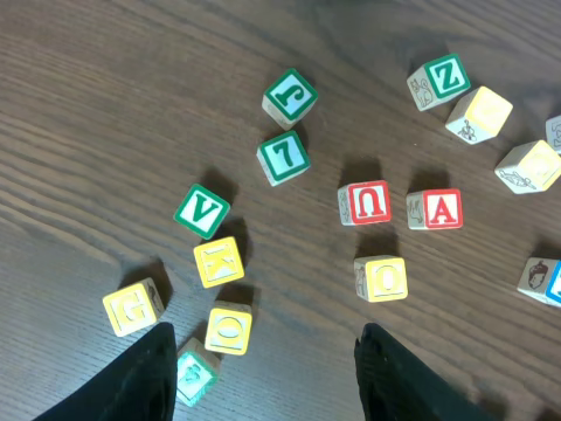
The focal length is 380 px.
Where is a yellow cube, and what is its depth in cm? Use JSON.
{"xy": [216, 255], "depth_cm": 27.0}
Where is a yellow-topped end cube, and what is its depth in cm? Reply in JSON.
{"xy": [229, 325], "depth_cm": 26.8}
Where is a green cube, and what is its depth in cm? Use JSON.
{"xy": [203, 209], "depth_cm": 27.1}
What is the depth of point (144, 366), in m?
0.07
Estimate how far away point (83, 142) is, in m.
0.30
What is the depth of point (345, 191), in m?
0.29
